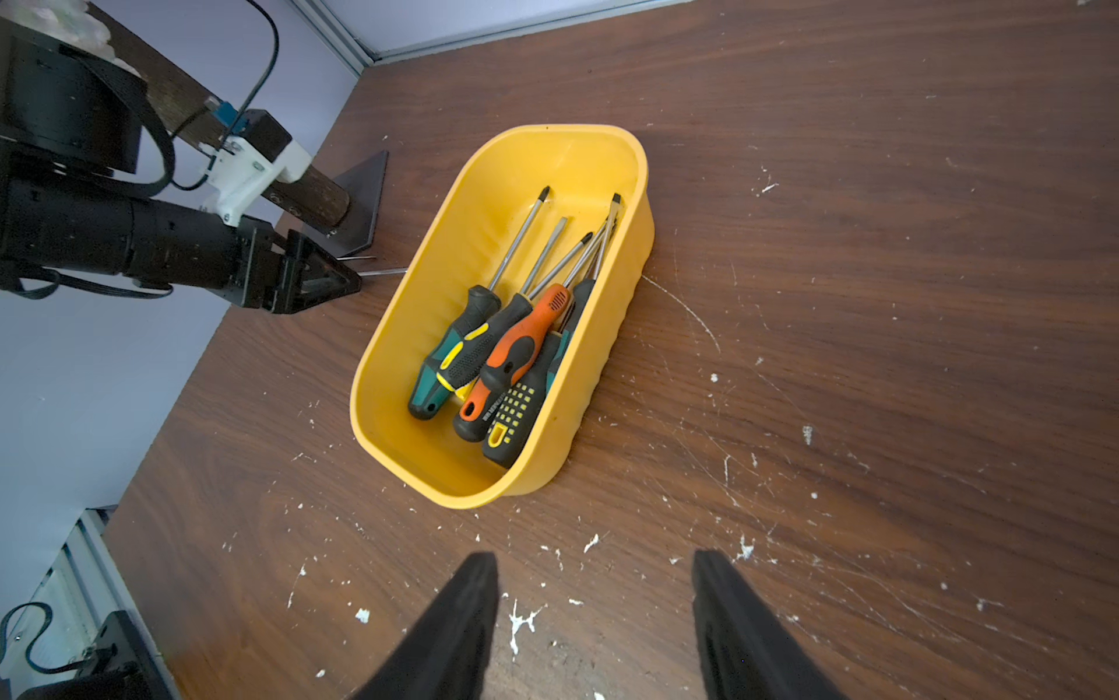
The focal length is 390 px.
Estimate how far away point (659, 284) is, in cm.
28.9
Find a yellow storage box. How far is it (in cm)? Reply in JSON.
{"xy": [584, 158], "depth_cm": 29.6}
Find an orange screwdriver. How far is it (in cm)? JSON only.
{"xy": [514, 353], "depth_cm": 26.6}
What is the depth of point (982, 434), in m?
0.190
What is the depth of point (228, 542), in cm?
39.2
